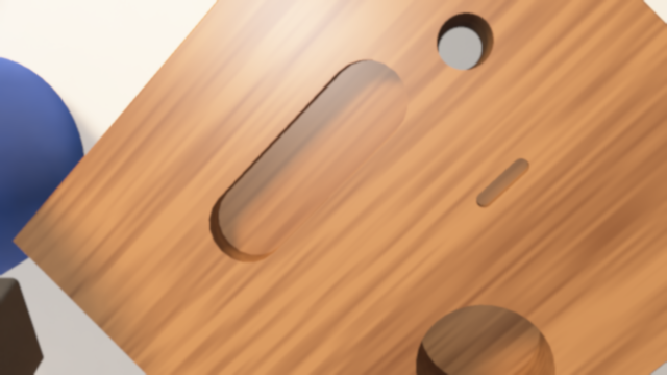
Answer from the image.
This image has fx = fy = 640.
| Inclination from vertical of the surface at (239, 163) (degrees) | 90 |
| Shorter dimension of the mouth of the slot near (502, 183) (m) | 0.004 |
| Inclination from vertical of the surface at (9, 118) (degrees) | 3 |
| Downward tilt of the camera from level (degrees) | 76 |
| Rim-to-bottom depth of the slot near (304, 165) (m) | 0.008 |
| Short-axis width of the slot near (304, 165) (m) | 0.022 |
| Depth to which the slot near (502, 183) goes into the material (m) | 0.004 |
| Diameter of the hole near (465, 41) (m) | 0.014 |
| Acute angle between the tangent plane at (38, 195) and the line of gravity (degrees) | 4 |
